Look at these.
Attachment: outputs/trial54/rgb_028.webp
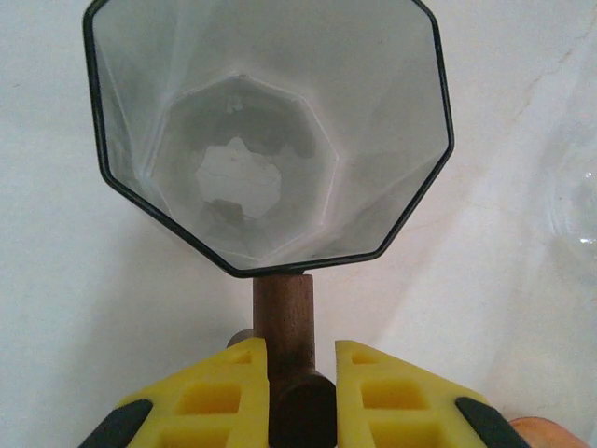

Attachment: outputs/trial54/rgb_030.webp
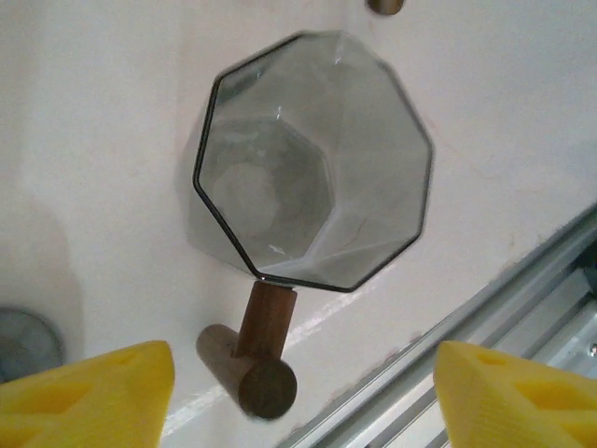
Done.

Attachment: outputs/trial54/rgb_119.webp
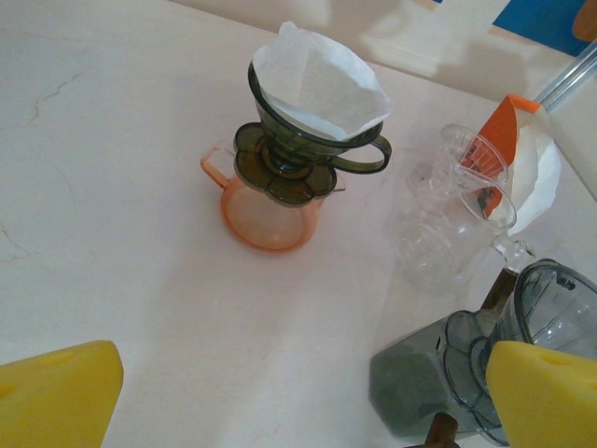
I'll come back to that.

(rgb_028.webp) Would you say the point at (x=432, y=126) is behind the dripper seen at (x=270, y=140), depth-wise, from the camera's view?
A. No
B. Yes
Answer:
A
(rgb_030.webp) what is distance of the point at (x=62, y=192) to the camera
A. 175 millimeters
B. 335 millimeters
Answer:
A
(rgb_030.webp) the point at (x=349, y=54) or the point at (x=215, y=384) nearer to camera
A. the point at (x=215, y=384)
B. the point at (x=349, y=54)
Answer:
A
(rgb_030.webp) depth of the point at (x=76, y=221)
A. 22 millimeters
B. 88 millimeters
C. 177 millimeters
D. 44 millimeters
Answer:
C
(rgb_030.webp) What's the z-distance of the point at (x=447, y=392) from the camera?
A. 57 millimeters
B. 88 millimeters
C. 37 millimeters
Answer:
B
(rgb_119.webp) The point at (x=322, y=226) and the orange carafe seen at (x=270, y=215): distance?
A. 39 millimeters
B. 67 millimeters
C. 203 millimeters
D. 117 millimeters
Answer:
B
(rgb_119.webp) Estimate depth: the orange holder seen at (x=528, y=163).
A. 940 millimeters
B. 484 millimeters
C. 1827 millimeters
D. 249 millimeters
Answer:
B
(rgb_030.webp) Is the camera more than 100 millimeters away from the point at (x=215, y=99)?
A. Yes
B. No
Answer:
A
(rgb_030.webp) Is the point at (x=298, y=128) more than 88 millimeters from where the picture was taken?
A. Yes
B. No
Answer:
A
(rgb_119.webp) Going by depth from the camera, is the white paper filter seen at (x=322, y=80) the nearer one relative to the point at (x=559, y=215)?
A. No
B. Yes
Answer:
B
